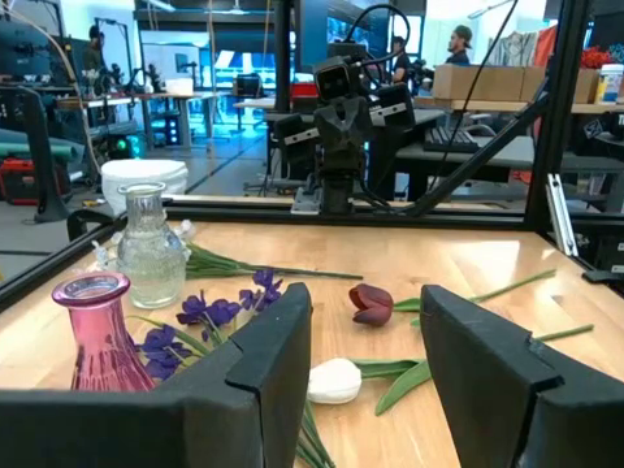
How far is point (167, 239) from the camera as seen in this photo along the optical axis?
477mm

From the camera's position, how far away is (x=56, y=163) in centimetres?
374.8

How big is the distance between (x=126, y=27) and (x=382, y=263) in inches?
202.56

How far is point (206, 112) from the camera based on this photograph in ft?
17.064

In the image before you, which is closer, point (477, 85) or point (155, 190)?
point (155, 190)

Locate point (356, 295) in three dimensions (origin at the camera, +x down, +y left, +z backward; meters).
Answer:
(0.065, -0.048, -0.443)

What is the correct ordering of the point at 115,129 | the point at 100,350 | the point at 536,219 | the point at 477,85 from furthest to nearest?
1. the point at 115,129
2. the point at 477,85
3. the point at 536,219
4. the point at 100,350

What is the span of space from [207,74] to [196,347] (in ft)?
17.457

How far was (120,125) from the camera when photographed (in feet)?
15.762

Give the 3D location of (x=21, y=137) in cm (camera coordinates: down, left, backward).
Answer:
(-87.0, 260.8, -387.4)

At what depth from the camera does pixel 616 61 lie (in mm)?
2393

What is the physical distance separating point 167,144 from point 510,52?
13.329 feet

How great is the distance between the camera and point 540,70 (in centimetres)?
225.4

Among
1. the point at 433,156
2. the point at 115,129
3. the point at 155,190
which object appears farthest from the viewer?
the point at 115,129

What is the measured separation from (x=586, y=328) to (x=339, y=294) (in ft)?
0.879

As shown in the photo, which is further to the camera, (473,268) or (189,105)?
(189,105)

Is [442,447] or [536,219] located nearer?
[442,447]

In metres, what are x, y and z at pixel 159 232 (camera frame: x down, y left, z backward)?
(-0.002, 0.168, -0.473)

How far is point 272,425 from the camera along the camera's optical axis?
0.216 ft

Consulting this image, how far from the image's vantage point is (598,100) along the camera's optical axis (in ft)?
7.566

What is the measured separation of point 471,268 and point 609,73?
242.6 cm

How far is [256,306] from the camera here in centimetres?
45.0

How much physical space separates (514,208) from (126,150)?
4790 mm
